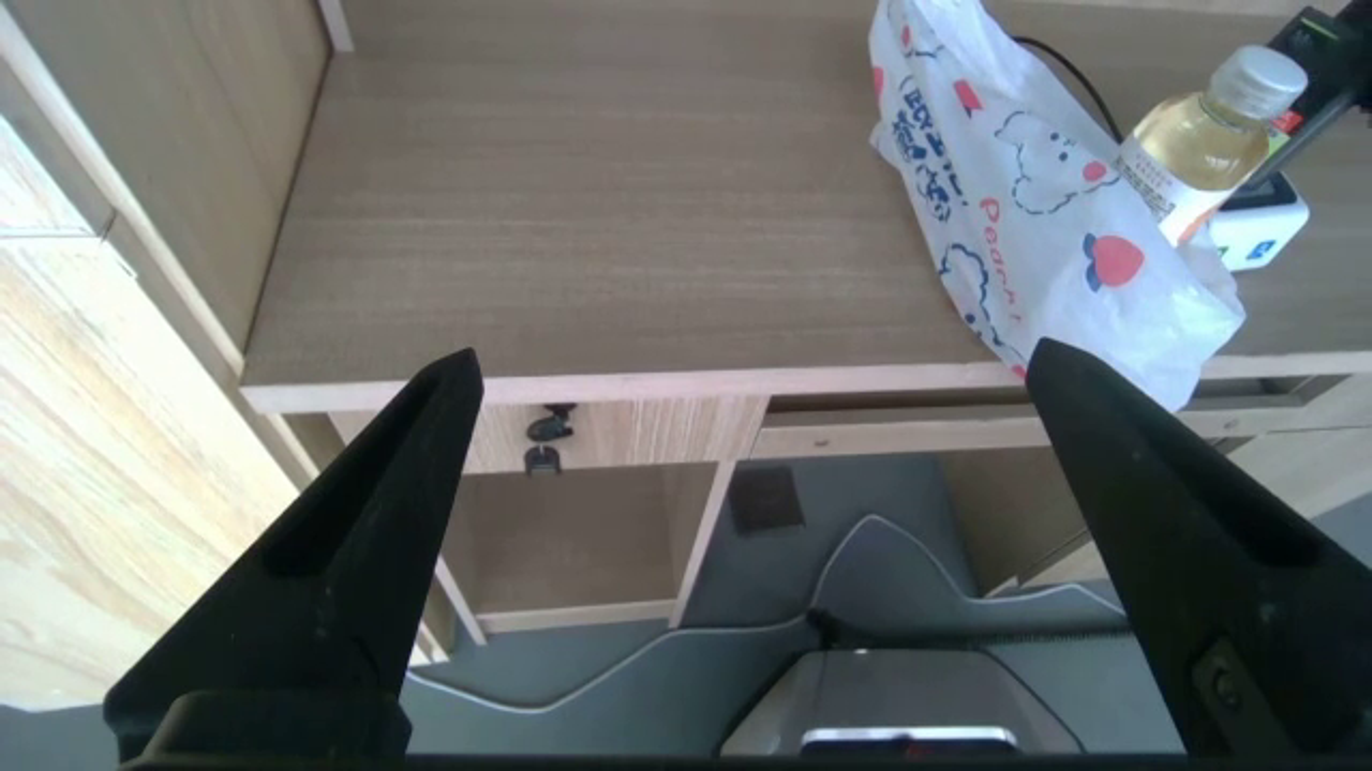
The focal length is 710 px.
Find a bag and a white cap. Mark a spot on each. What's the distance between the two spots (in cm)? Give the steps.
Bag: pixel (1060, 266), depth ≈ 37.4 cm
White cap: pixel (1259, 82), depth ≈ 36.1 cm
Difference in the image plane ≈ 13.4 cm
Depth difference = 37.4 - 36.1 = 1.3 cm
Straight-line distance = √(difference in the image plane² + depth difference²) = √(13.4² + 1.3²) = 13.5 cm
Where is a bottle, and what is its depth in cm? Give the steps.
Location: (1192, 150)
Opposite edges: (1176, 97), (1251, 170)
Size in the image = √((1251 - 1176)² + (170 - 97)²) = 105 px
Real size ≈ 5.8 cm
Distance = focal length · real size / size in the image = 710 · 5.8 / 105 = 39.2 cm
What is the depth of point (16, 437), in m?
0.39
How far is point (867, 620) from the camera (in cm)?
108.2
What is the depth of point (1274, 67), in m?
0.37
